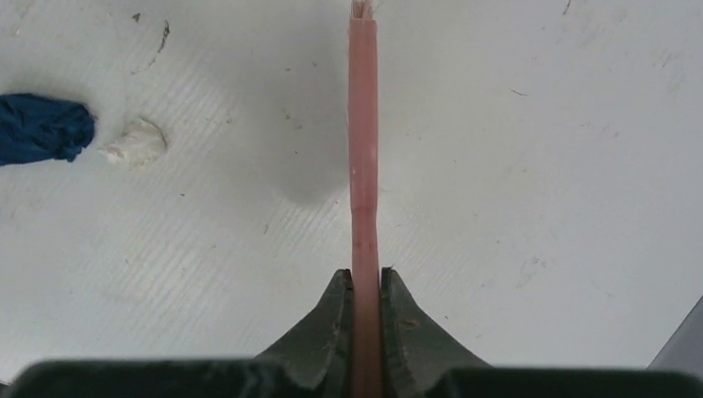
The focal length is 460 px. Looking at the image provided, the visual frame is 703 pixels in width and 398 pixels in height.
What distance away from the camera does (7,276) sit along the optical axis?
0.270 meters

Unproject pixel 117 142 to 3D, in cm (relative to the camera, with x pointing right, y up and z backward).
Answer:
(-13.6, 3.3, -26.8)

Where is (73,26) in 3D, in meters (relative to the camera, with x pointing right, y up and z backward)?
(-0.149, 0.092, -0.252)

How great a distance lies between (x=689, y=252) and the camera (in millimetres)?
392

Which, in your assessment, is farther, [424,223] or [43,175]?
[424,223]

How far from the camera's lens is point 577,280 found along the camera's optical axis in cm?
36.8

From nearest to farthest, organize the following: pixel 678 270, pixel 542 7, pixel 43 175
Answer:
1. pixel 43 175
2. pixel 542 7
3. pixel 678 270

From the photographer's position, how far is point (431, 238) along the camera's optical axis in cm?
32.7

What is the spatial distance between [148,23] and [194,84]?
39 millimetres

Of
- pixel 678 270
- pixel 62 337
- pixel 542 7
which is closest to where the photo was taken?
pixel 62 337

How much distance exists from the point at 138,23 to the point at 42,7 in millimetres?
46

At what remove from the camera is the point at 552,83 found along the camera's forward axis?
12.73 inches

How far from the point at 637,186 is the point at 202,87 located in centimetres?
34.0

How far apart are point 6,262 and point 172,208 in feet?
0.319

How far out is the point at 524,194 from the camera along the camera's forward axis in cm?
33.8

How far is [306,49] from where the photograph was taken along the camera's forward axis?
11.05 inches

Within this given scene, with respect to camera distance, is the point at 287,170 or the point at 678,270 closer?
the point at 287,170

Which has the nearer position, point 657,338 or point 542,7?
point 542,7

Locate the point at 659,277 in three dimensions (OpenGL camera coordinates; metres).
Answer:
(0.277, -0.071, -0.389)

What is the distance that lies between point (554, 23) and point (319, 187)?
0.655ft

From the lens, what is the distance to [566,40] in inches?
12.56

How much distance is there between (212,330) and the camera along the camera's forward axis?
305 mm

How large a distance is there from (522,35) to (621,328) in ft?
0.902
